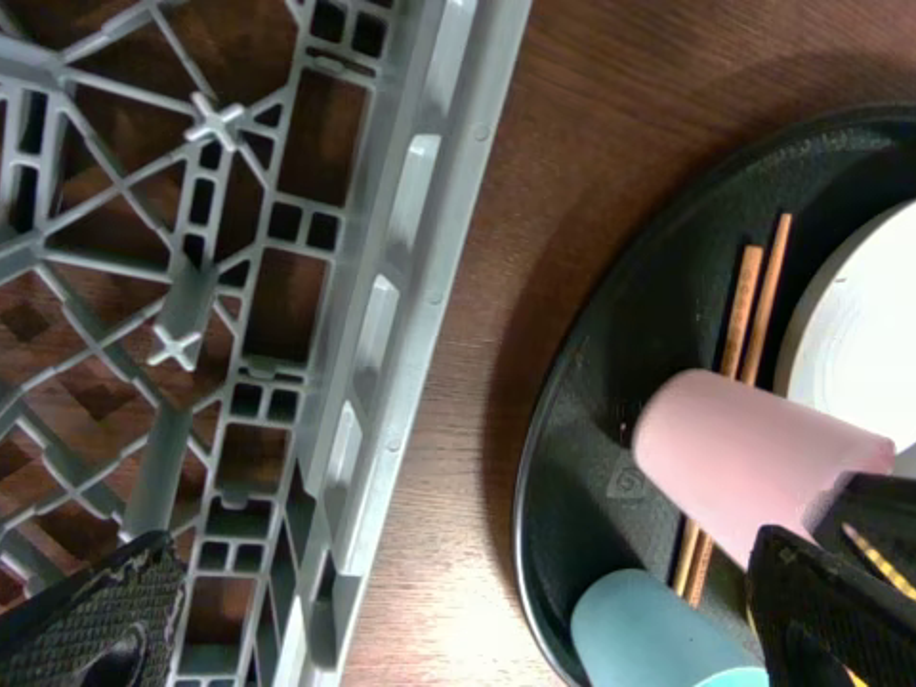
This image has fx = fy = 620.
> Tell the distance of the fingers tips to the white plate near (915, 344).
36 centimeters.
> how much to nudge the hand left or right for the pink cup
11 centimeters right.
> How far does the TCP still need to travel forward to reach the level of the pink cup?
13 centimeters.
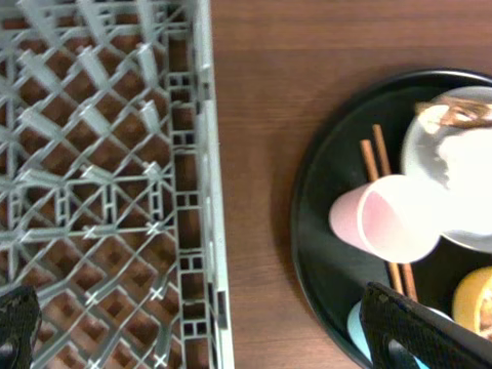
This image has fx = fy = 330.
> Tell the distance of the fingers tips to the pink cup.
28 centimeters.
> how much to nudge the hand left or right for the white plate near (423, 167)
26 centimeters right.
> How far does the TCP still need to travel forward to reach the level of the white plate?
28 centimeters.
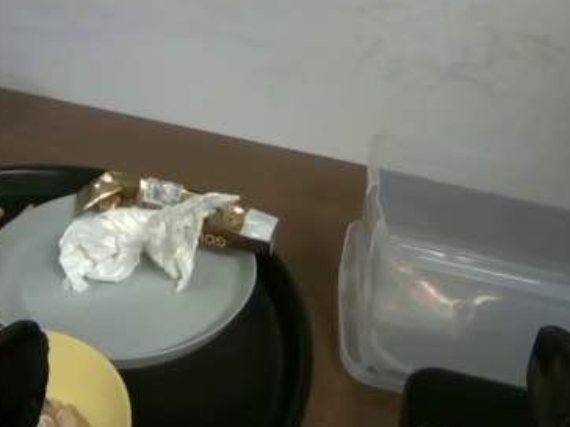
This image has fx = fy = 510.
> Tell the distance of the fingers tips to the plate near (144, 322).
27 centimeters.
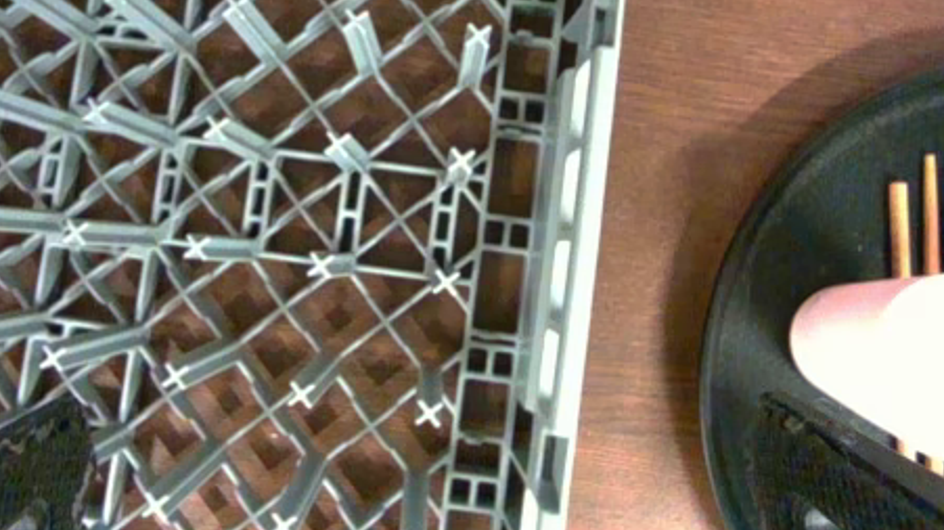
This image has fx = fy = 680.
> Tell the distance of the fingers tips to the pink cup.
28 centimeters.
